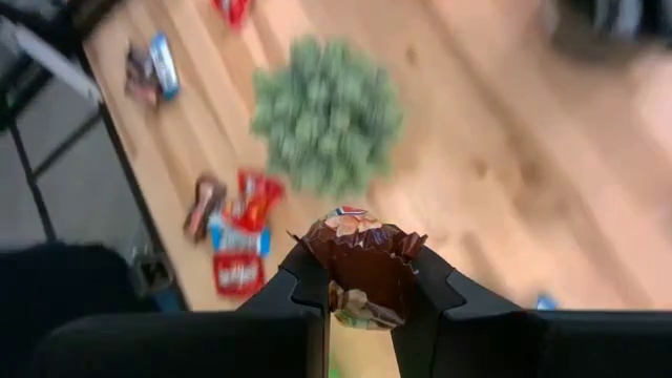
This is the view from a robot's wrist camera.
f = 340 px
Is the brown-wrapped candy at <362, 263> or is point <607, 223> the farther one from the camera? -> point <607, 223>
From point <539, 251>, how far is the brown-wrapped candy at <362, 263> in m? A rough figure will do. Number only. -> 0.32
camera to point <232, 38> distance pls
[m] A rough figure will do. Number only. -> 0.48
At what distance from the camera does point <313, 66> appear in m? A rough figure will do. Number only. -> 0.30
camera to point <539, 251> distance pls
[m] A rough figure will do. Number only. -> 0.34
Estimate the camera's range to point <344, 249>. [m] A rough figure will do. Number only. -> 0.09
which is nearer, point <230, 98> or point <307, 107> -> point <307, 107>
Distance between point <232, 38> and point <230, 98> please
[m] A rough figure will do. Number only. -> 0.08
